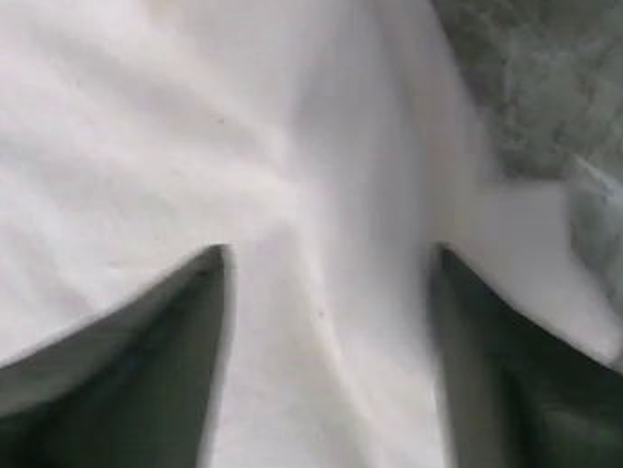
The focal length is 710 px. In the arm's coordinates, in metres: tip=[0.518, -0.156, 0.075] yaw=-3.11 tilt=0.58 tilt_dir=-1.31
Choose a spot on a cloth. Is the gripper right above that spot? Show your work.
Cloth: pixel (112, 28)
Going straight down, the gripper lands at: (343, 236)
Offset right in the image ≈ -0.058 m
Offset up in the image ≈ 0.046 m
Image right, in the arm's axes = (cos(yaw), sin(yaw)) = (cos(-3.11), sin(-3.11)) = (-1.000, -0.032)
Image up, in the arm's axes = (-sin(yaw), cos(yaw)) = (0.032, -1.000)
Move = offset right · image right + offset up · image up = -0.058 · (-1.000, -0.032) + 0.046 · (0.032, -1.000) = (0.059, -0.044) m
Target = tip + move = (0.518, -0.156) + (0.059, -0.044) = (0.577, -0.200) m
Distance to move = √(0.059² + (-0.044)²) = 0.074 m
Lined up (within 0.02 m)? 0.074 ≥ 0.02, so no
